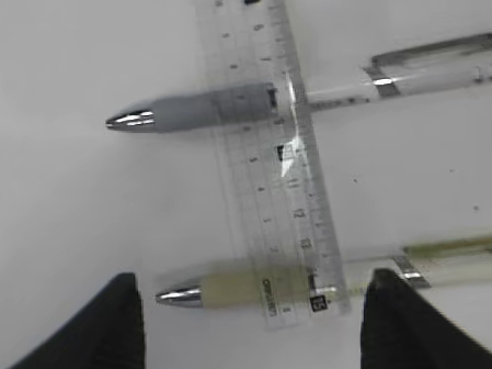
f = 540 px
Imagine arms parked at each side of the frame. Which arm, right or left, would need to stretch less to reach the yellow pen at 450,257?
Right.

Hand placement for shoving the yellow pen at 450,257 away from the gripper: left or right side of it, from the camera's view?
Left.

